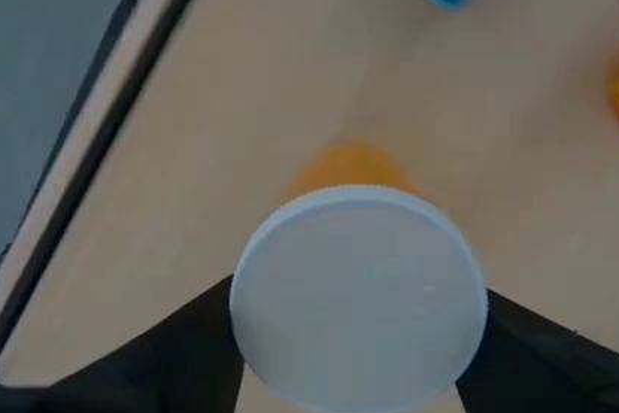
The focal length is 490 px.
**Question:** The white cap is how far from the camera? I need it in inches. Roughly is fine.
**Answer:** 3 in

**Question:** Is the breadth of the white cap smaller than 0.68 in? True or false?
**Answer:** False

